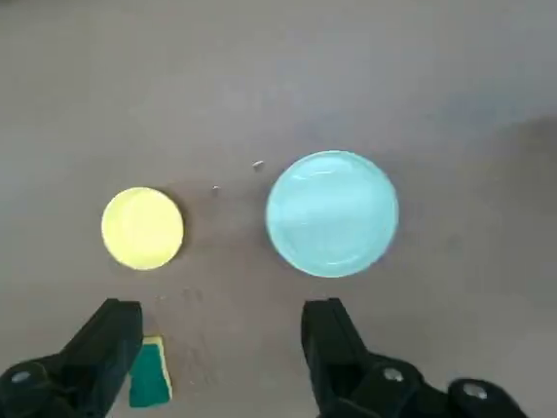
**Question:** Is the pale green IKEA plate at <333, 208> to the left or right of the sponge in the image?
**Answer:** Right

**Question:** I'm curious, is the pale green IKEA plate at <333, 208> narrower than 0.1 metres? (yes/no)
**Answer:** No

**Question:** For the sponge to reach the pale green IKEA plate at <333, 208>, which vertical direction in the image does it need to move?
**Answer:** Up

